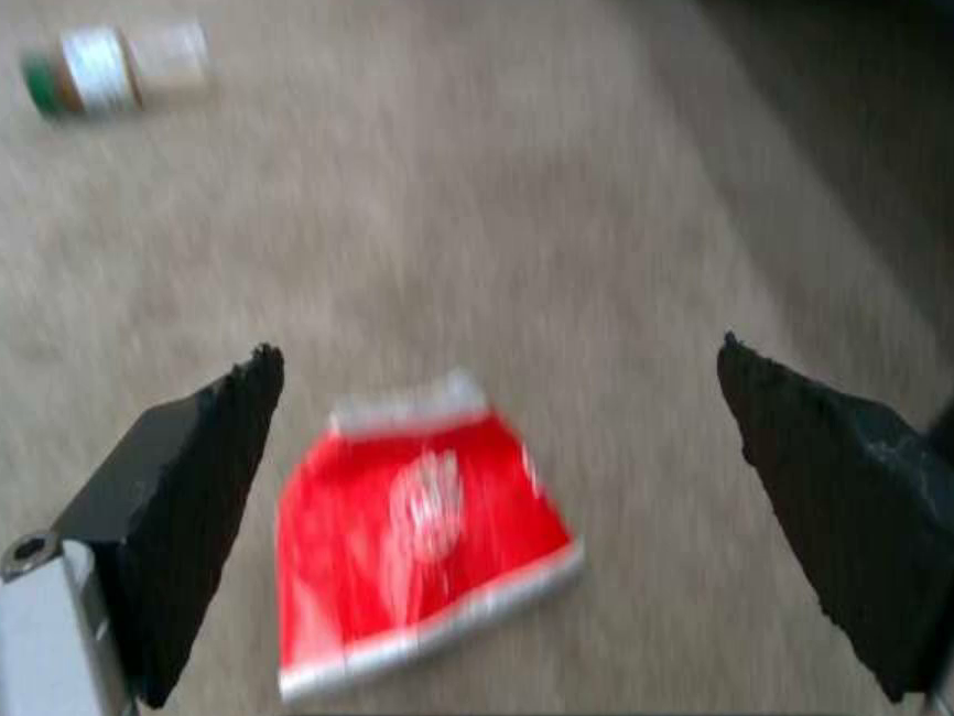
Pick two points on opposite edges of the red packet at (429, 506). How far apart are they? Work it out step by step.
Real size ≈ 14.5 cm
Opposite edges: (278, 578), (529, 460)
Apparent size = √((529 − 278)² + (578 − 460)²) = 277 px
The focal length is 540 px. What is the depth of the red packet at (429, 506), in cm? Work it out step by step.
Depth = focal length × real size ÷ apparent size = 540 × 14.5 ÷ 277 = 28.3 cm
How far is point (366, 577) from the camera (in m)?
0.265
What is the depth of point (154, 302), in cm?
40.7
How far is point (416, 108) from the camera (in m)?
0.597
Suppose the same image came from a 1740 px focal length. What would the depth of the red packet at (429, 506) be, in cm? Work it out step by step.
Depth = focal length × real size ÷ apparent size = 1740 × 14.5 ÷ 277 = 91.1 cm
